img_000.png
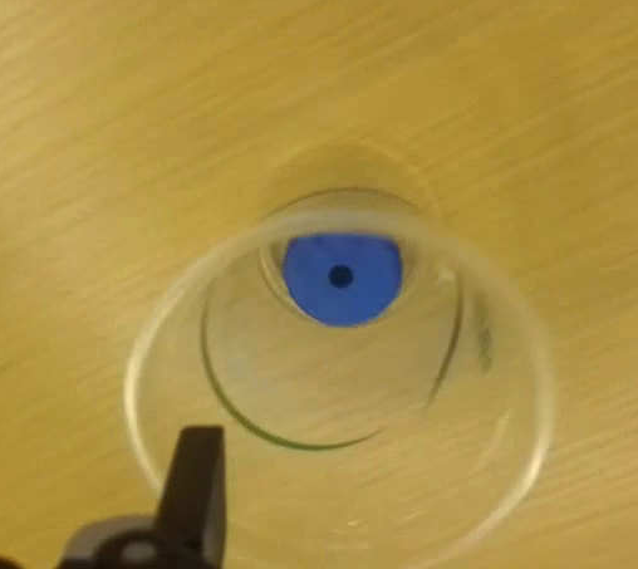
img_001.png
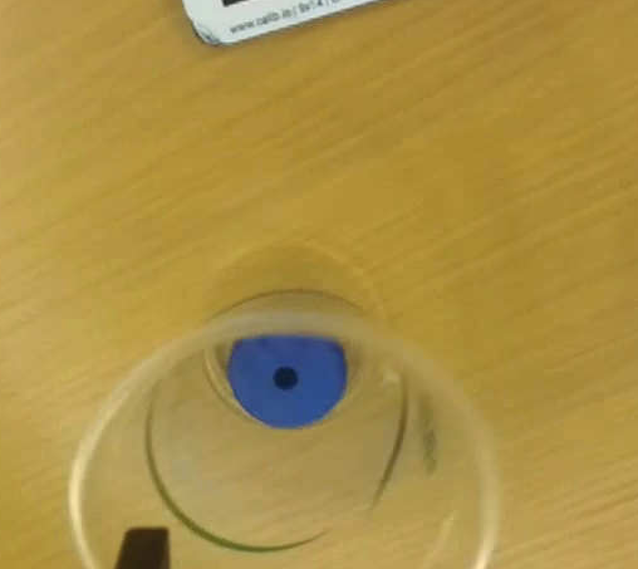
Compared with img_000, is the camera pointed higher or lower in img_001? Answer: higher
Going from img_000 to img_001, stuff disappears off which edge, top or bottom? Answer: bottom
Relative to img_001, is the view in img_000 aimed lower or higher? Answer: lower
